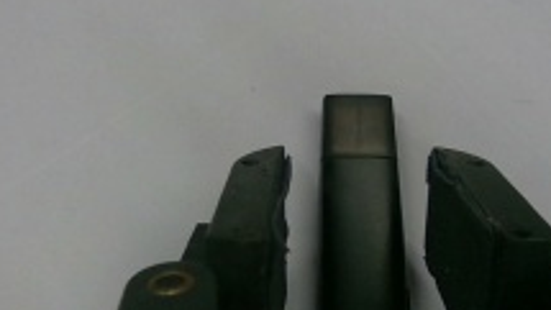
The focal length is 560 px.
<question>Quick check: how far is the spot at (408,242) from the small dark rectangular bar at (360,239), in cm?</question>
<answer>approximately 1.6 cm</answer>
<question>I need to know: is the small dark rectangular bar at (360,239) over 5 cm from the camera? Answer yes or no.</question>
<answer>yes</answer>
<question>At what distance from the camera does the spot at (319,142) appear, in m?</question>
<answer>approximately 0.129 m</answer>
